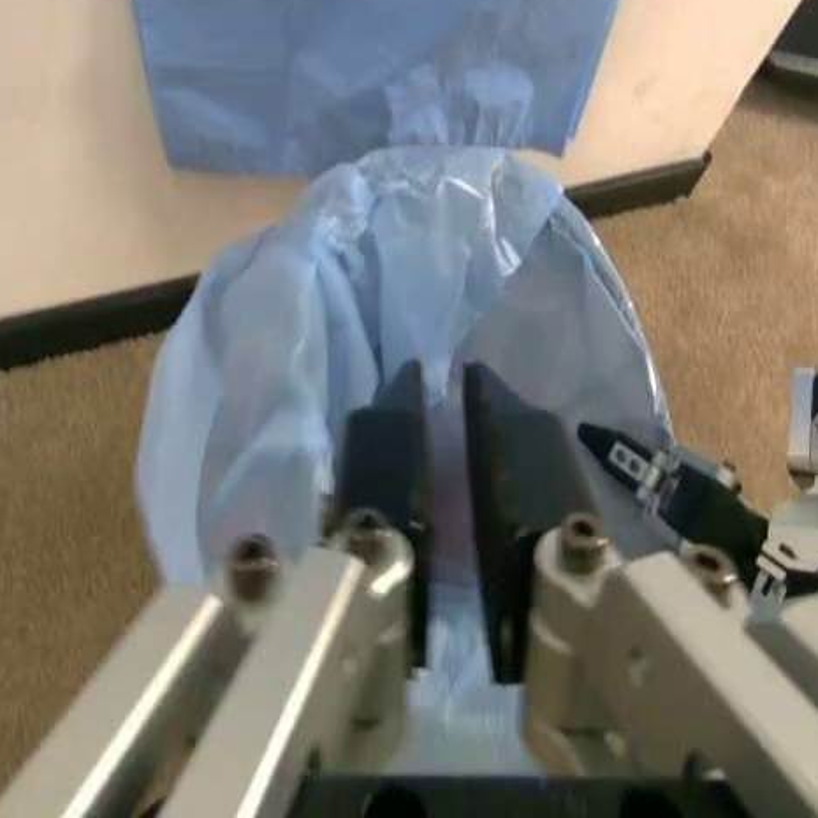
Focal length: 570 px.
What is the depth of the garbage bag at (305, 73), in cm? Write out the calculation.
Actual size ~ 33.6 cm
Edge pixels: (148, 73), (593, 73)
Size in pixels = 593 - 148 = 445 px
Depth = focal length * actual size / size in pixels = 570 * 33.6 / 445 = 43.0 cm
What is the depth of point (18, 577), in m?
0.461
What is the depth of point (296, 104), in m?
0.406
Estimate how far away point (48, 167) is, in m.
0.407
